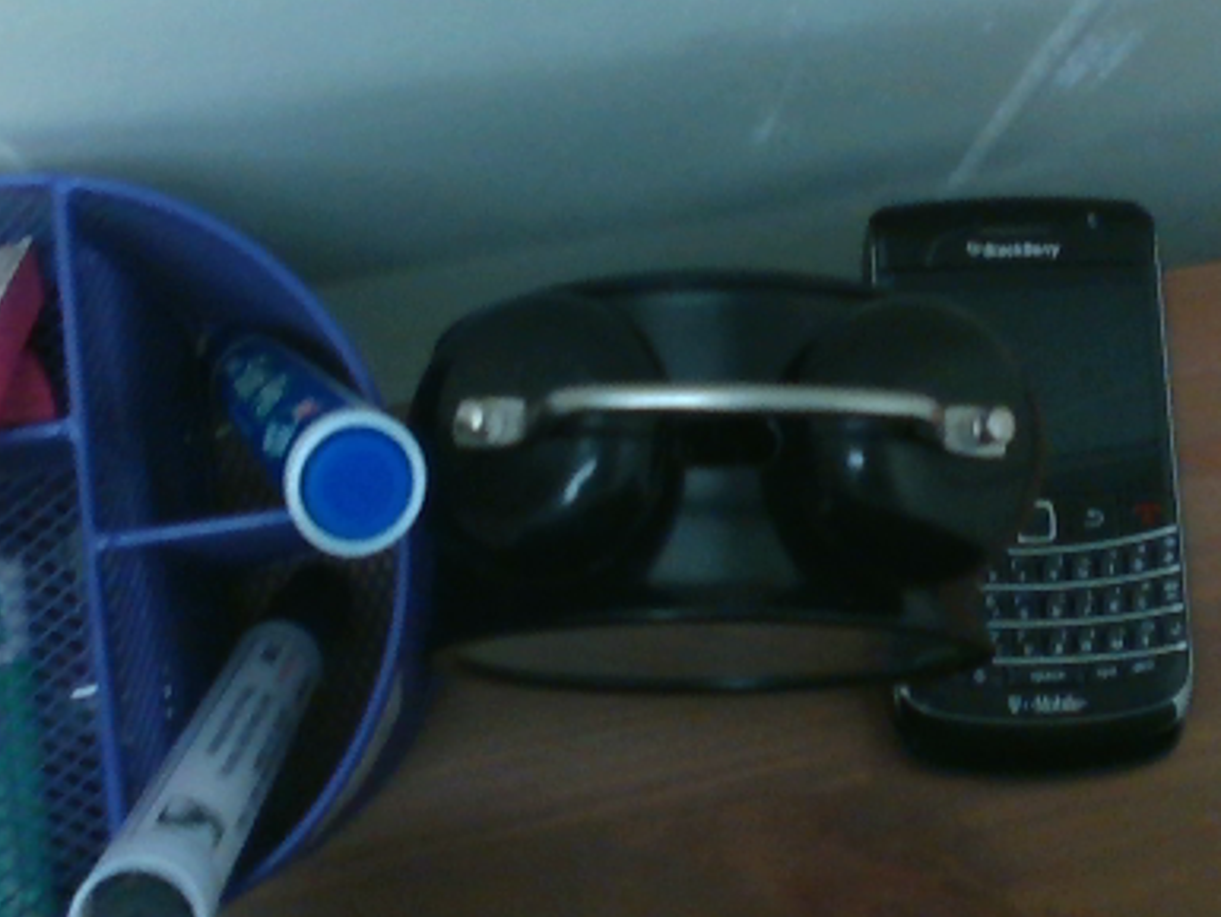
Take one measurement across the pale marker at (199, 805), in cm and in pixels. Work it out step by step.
Physical size ≈ 1.5 cm
Opposite edges: (151, 781), (253, 832)
Size in pixels = √((253 − 151)² + (832 − 781)²) = 114 px
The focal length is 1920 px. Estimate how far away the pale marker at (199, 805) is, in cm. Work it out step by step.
Depth = focal length × physical size ÷ size in pixels = 1920 × 1.5 ÷ 114 = 25.3 cm
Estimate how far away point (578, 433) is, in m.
0.266
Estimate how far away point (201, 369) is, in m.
0.357
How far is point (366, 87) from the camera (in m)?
0.296
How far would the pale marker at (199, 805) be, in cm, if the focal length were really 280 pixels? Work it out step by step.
Depth = focal length × physical size ÷ size in pixels = 280 × 1.5 ÷ 114 = 3.7 cm
